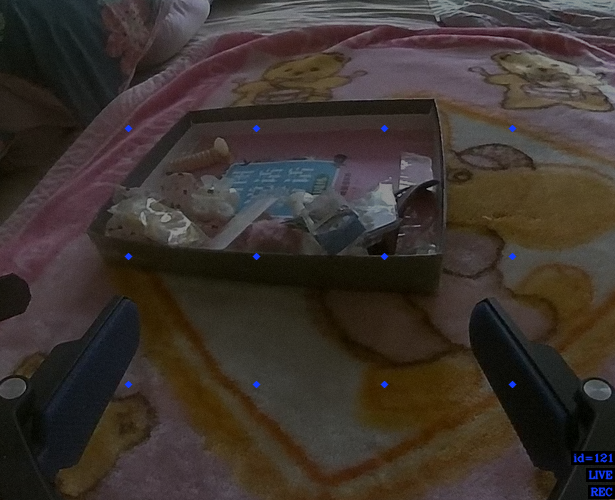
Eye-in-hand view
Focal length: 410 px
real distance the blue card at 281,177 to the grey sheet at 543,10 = 707 mm
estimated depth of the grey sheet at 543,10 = 641 mm
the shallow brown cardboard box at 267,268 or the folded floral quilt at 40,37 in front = the shallow brown cardboard box
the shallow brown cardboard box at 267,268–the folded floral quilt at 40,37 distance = 487 mm
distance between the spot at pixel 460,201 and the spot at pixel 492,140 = 108 mm
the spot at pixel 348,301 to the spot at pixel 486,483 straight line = 156 mm
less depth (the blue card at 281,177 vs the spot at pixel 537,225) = the spot at pixel 537,225
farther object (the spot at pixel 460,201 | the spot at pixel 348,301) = the spot at pixel 460,201
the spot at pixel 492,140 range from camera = 393 mm
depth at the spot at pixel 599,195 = 305 mm
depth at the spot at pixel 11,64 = 429 mm
